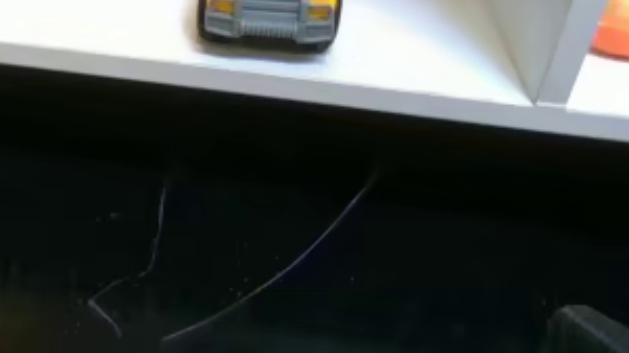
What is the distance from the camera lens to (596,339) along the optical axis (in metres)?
0.097

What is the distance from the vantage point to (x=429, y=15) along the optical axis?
0.371 m

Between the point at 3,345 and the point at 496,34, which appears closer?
the point at 3,345

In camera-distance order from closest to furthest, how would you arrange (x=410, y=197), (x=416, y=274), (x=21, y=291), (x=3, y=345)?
1. (x=3, y=345)
2. (x=21, y=291)
3. (x=416, y=274)
4. (x=410, y=197)

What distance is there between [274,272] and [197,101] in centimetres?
15.7

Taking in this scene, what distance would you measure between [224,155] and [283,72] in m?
0.110

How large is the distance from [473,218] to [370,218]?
55mm

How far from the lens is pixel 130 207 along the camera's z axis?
0.346 metres

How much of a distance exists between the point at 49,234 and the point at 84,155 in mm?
68

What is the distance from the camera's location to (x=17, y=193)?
0.341 m

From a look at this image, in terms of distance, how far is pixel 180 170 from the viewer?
0.380m

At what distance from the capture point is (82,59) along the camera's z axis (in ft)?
0.959

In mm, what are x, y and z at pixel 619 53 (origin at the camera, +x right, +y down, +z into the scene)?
(142, -60, 352)

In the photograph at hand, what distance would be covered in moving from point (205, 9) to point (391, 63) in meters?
0.089

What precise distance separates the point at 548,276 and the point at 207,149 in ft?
0.620

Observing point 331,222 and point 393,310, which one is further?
point 331,222

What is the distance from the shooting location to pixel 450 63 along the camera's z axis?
326 mm

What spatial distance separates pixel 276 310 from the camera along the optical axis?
1.009ft

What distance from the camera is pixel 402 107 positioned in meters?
0.307

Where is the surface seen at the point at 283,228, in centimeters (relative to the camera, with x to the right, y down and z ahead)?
(-1.7, 2.6, 35.3)

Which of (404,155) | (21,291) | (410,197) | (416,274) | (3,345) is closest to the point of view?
(3,345)

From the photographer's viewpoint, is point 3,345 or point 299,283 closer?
point 3,345

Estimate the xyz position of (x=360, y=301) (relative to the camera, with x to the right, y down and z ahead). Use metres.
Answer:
(0.019, 0.056, 0.321)
